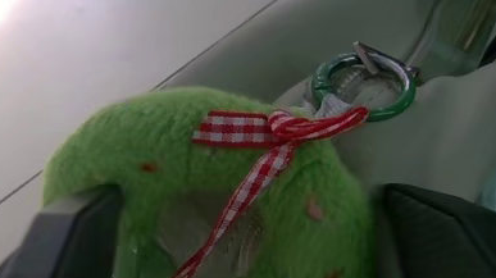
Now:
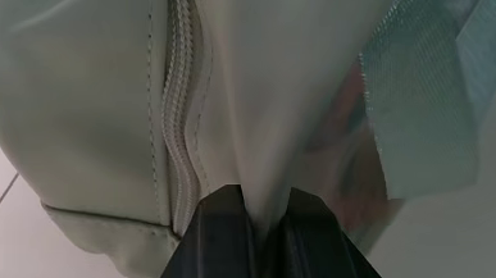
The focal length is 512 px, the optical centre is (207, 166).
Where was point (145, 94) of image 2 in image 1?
hidden
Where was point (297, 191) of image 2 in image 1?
on the gripper
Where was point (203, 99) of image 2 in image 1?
hidden
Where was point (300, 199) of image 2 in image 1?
on the gripper
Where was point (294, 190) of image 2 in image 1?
on the gripper
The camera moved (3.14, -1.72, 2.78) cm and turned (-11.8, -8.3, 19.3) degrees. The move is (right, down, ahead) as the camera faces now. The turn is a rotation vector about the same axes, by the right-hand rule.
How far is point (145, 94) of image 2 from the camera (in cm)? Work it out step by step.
Match in image 1: hidden, so can't triangulate
Depth ≈ 10.8 cm
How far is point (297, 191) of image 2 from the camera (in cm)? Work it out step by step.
Match in image 1: it moves with the camera, so can't triangulate
Depth ≈ 8.4 cm
